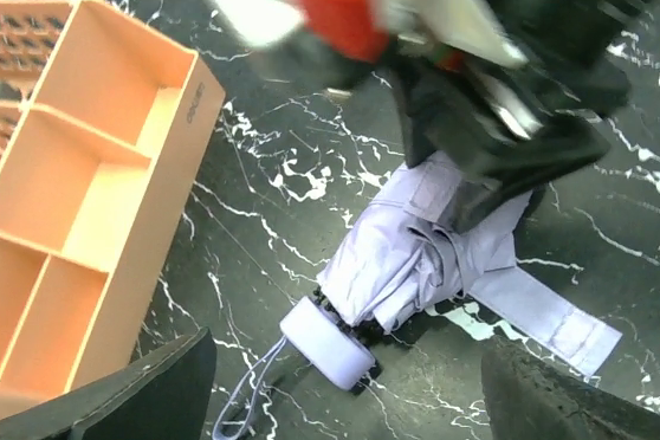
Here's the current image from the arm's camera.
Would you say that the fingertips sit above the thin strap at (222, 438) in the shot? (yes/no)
Yes.

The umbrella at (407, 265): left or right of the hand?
Right for the umbrella at (407, 265).

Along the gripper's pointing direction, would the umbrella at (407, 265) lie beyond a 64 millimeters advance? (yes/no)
Yes

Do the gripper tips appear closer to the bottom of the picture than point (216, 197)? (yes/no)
Yes.

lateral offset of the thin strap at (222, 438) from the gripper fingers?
7.4 centimeters left, roughly.

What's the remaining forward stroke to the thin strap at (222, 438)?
Roughly 4.1 centimeters ahead of the tips.

